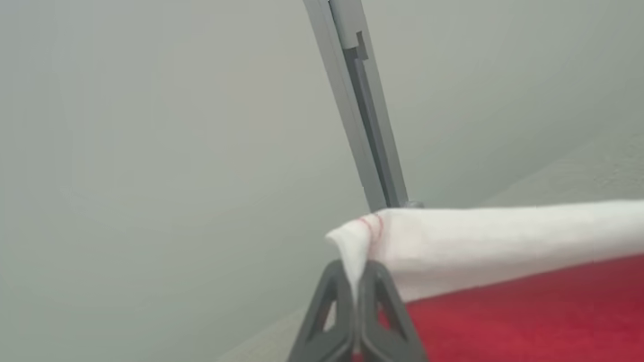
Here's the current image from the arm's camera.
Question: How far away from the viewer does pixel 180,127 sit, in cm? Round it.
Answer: 53

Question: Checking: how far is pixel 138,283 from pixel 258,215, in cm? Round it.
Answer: 17

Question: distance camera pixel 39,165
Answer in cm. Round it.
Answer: 49

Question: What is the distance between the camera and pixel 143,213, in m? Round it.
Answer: 0.55

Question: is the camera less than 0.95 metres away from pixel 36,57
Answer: yes

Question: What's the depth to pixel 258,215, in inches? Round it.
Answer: 24

